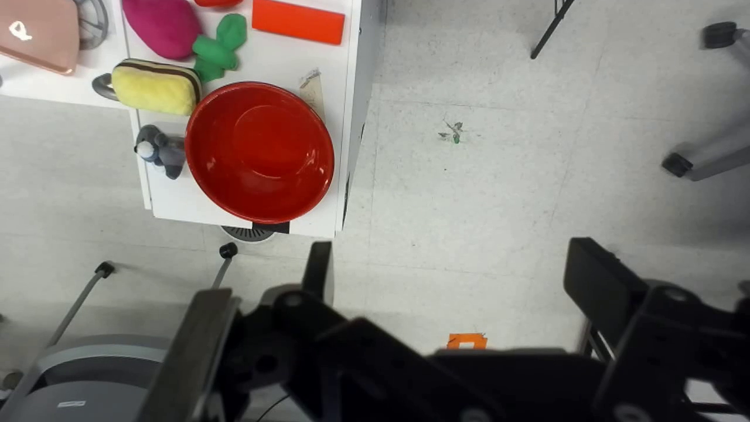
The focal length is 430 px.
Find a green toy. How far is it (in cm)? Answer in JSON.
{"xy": [217, 60], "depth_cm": 44.2}
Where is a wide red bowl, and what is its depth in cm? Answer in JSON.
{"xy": [259, 148], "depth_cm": 50.2}
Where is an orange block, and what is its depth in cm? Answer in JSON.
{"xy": [287, 19], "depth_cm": 42.6}
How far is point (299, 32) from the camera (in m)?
0.431
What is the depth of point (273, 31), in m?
0.432
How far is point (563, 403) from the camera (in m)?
0.082
